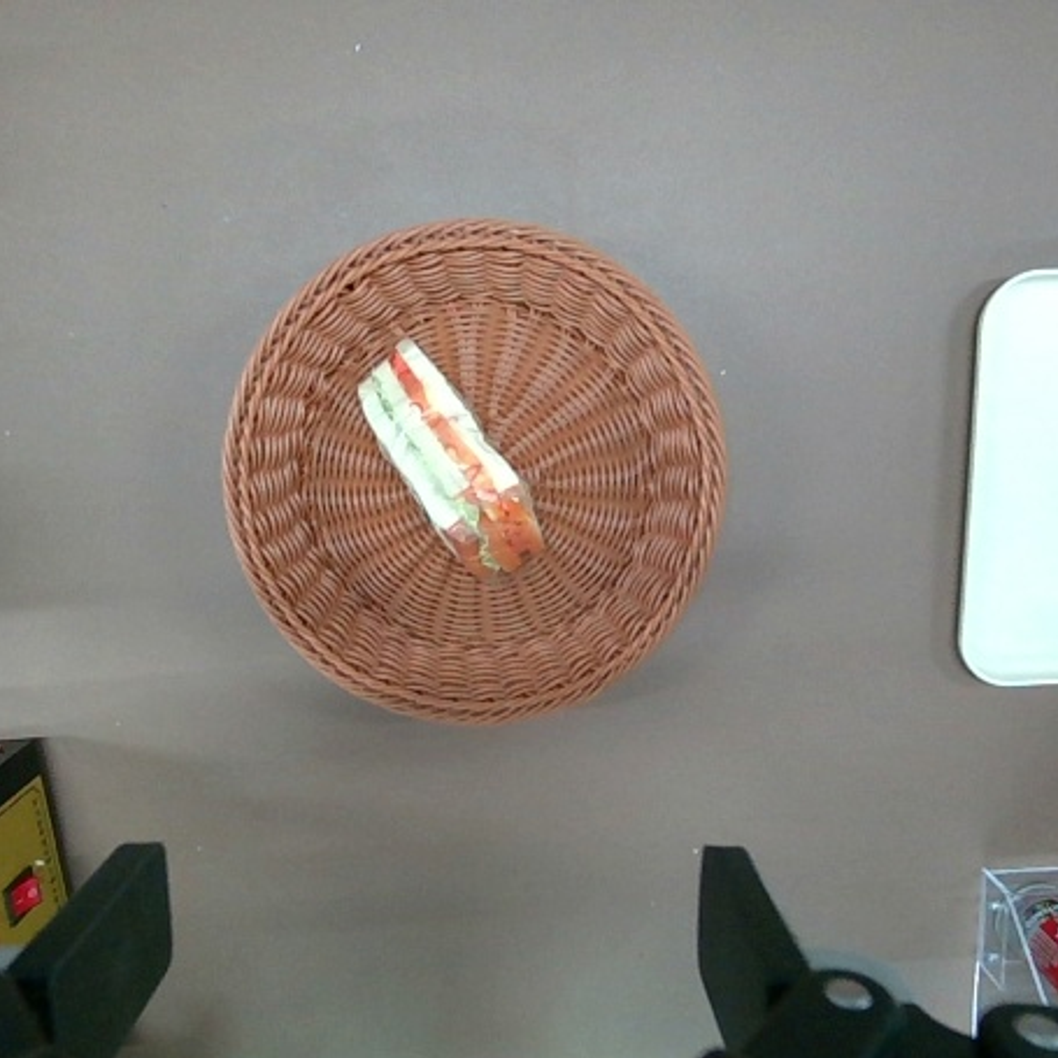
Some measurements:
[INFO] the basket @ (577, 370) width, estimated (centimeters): 29.1
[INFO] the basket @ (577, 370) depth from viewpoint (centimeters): 55.6
